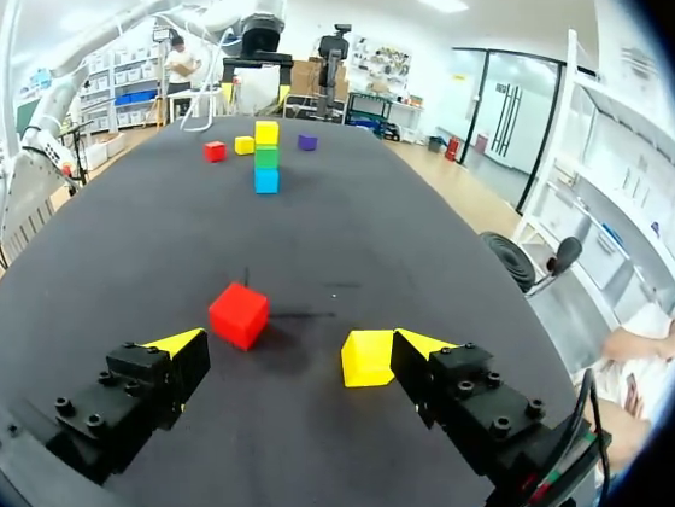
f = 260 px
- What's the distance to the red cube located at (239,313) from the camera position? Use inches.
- Its depth is about 6 inches.
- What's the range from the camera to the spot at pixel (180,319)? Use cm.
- It's about 16 centimeters away.
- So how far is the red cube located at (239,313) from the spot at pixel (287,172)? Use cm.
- 32 centimeters
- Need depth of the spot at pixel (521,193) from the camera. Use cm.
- 291 centimeters.
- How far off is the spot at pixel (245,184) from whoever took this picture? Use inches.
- About 14 inches from the camera.
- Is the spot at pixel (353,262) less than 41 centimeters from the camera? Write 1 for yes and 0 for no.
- 1
